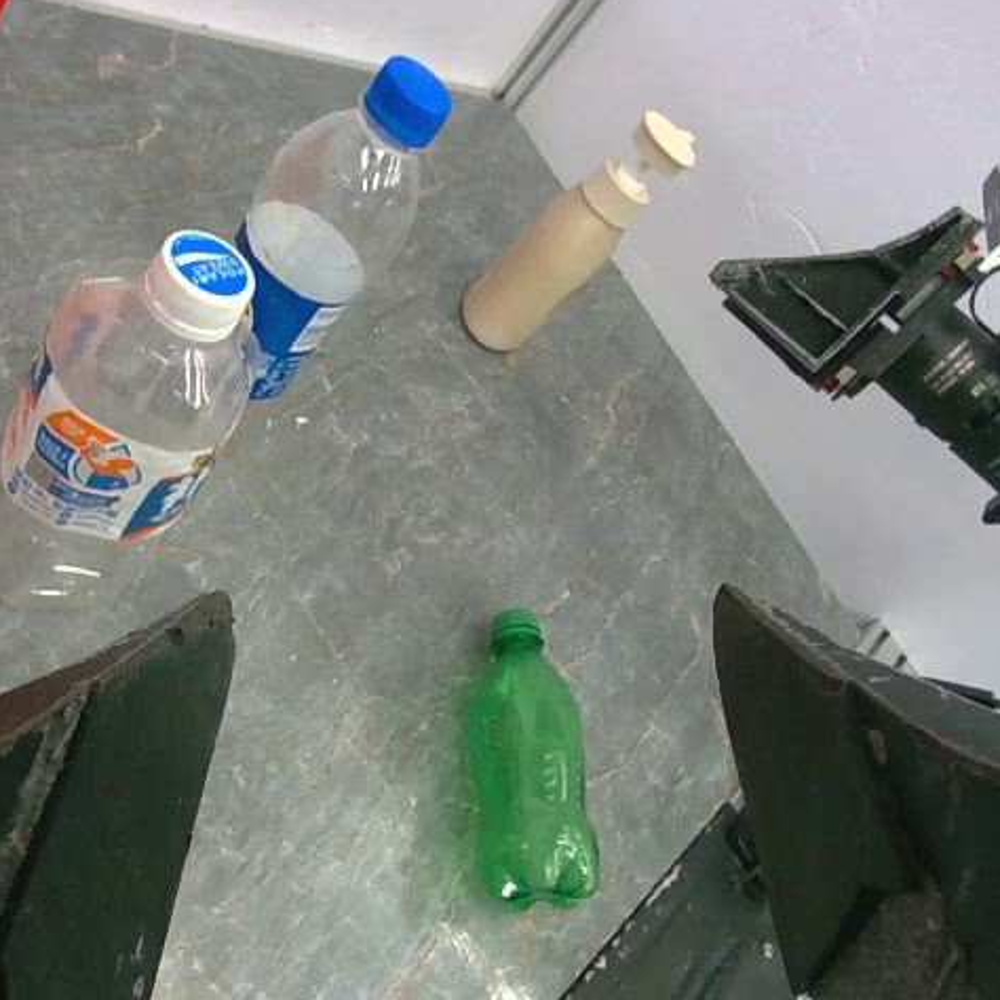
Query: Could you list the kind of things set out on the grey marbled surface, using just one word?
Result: Bottles
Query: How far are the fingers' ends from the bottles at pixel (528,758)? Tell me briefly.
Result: 30.0 cm away.
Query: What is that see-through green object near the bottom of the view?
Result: A plastic bottle
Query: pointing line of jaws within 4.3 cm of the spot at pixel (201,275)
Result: nope
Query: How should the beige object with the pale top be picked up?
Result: Grip it gently around the middle of its body and keep it upright in case there is liquid inside.
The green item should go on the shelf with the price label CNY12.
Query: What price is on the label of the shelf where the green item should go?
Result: CNY12
